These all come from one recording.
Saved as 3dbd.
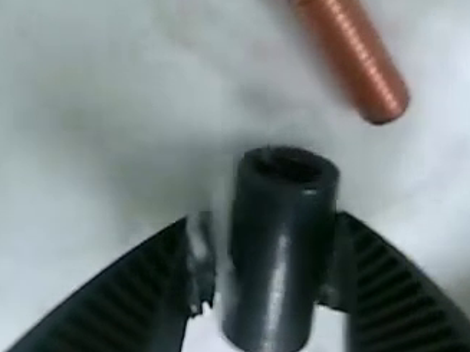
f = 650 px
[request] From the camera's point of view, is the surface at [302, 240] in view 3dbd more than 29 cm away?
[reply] no
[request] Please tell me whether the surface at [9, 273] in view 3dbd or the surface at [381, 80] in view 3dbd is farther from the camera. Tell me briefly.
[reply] The surface at [9, 273] in view 3dbd is more distant.
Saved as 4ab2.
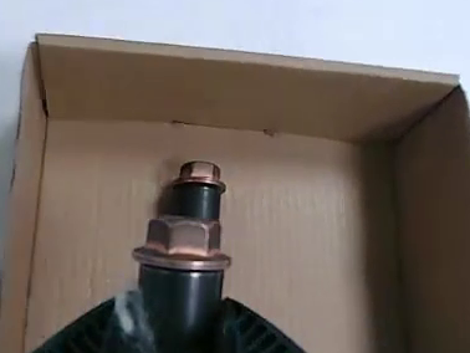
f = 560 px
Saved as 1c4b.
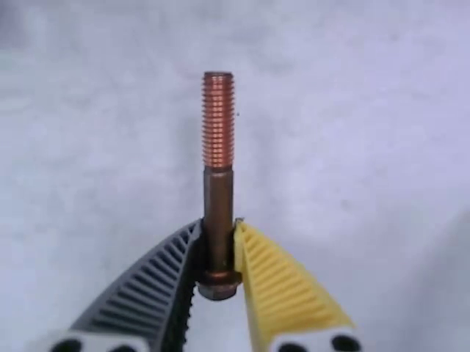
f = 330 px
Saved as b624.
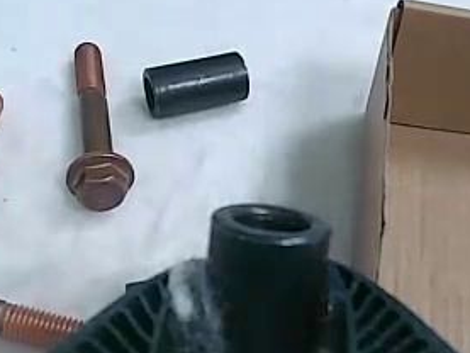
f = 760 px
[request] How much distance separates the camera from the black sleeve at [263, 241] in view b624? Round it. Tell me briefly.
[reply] About 12 cm from the camera.
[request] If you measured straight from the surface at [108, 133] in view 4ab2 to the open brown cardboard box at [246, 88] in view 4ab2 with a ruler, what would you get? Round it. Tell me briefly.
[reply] About 6 cm.
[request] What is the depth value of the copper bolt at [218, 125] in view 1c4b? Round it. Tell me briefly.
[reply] The copper bolt at [218, 125] in view 1c4b sits about 11 cm away.
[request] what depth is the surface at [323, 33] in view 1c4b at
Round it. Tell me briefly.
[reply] I'd say 13 cm.
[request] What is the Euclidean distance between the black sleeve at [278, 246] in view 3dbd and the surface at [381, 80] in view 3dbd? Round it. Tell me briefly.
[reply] Close to 4 cm.
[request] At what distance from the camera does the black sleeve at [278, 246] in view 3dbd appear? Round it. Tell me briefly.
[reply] About 12 cm from the camera.
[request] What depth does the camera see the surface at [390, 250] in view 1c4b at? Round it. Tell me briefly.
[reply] Looks like 17 cm.
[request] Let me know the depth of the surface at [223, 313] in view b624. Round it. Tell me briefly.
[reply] The depth is 12 cm.
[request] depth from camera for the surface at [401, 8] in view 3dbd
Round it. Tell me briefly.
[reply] About 12 cm from the camera.
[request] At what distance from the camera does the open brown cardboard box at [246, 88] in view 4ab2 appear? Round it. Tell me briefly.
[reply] It's 22 cm away.
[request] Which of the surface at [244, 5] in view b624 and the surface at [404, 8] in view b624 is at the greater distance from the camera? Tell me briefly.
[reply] The surface at [244, 5] in view b624 is further away.
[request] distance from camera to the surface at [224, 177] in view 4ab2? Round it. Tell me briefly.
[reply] Close to 24 cm.
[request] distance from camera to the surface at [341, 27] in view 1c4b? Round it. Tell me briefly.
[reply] The camera is 13 cm from the surface at [341, 27] in view 1c4b.
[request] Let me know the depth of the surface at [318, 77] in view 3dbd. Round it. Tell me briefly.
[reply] I'd estimate 13 cm.
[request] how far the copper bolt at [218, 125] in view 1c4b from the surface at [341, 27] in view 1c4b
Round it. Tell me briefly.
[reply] ~7 cm
